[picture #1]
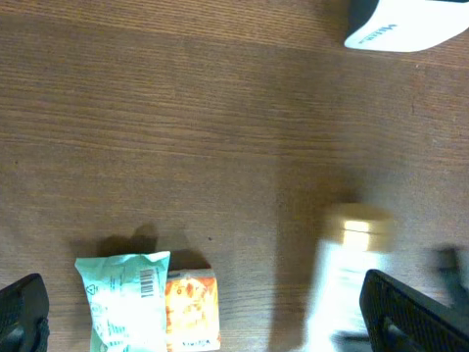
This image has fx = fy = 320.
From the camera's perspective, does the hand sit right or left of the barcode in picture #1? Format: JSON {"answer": "right"}
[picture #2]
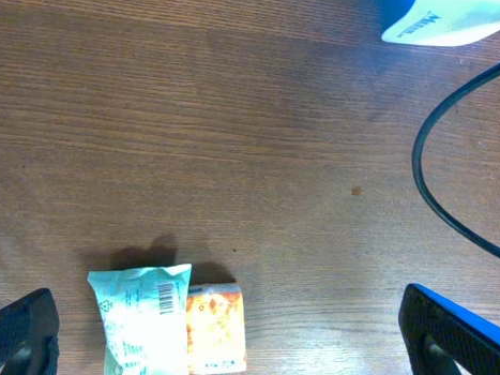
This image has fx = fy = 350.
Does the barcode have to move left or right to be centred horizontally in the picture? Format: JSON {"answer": "right"}
